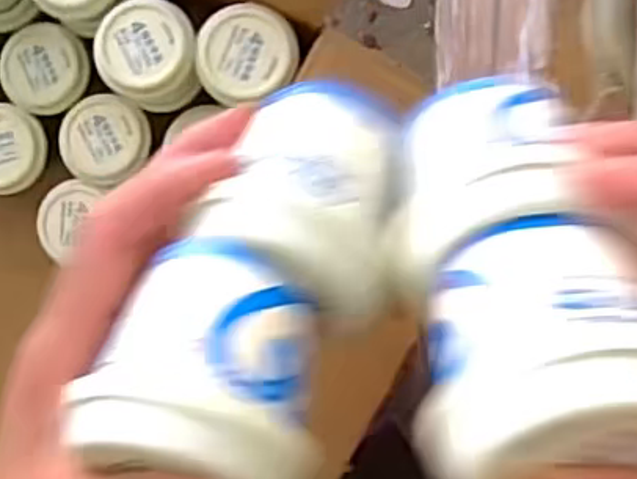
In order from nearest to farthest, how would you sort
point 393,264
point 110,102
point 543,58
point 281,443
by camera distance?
point 281,443 < point 393,264 < point 543,58 < point 110,102

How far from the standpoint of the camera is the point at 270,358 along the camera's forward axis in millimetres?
251

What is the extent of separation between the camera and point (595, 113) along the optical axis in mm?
571

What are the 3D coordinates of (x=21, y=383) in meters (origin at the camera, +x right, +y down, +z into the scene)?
(-0.094, 0.046, 0.276)

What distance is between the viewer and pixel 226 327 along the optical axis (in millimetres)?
248

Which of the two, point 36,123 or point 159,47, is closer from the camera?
point 159,47

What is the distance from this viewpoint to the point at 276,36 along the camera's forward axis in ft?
1.996

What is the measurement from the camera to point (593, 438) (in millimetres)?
217

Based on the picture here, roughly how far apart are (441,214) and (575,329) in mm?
62

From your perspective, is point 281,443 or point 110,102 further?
point 110,102

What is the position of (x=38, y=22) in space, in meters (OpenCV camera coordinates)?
(-0.216, -0.167, 0.664)

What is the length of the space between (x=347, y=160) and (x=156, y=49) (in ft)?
1.191

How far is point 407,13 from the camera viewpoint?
1269 millimetres

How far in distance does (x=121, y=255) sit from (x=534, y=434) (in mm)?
131

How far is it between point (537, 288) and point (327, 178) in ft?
0.243

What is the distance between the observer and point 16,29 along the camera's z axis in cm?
68.3

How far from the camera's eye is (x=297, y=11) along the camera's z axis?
601mm

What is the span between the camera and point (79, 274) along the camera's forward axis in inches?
10.65

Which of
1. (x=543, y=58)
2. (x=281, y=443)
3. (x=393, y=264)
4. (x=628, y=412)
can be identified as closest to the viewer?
(x=628, y=412)

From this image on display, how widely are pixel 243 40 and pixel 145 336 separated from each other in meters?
0.385

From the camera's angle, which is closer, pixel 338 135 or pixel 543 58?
pixel 338 135

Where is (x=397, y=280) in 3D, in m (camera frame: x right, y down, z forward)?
(0.024, 0.012, 0.280)

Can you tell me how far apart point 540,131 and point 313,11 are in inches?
14.01
